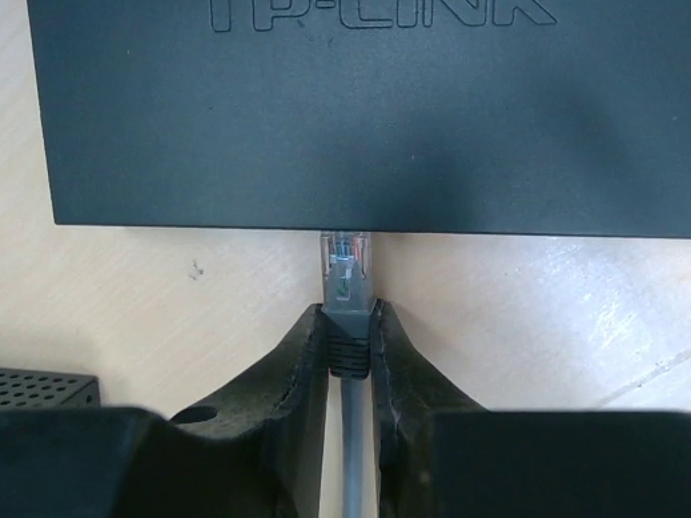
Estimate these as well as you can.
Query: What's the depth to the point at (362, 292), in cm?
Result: 13.2 cm
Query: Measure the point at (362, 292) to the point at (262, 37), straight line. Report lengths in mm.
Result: 63 mm
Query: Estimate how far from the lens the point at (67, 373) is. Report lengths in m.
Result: 0.171 m
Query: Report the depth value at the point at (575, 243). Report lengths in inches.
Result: 5.4 in
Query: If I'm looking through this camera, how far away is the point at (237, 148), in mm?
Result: 117 mm
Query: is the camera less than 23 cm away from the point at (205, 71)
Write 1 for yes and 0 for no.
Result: 1
